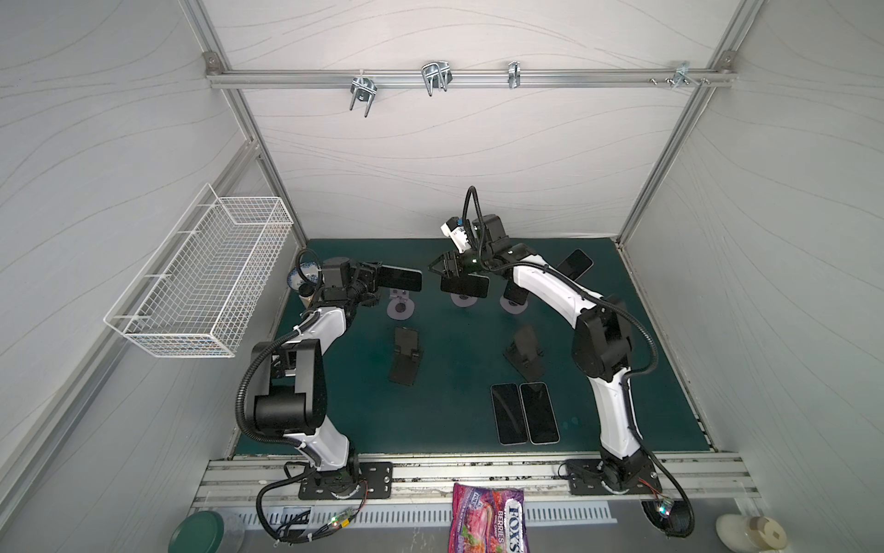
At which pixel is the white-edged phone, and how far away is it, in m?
(542, 427), 0.825 m
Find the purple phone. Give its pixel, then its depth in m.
(503, 399), 1.208 m
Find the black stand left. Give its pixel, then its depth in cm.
(404, 362), 92.4 cm
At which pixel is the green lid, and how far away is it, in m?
(200, 532), 0.614 m
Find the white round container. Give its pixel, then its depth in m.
(744, 533), 0.636 m
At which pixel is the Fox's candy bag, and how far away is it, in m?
(492, 520), 0.690 m
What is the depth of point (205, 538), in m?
0.600
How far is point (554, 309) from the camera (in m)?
0.646
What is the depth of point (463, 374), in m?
0.922
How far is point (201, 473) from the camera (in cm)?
75.7
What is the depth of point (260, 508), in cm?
66.9
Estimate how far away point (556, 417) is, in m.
0.835
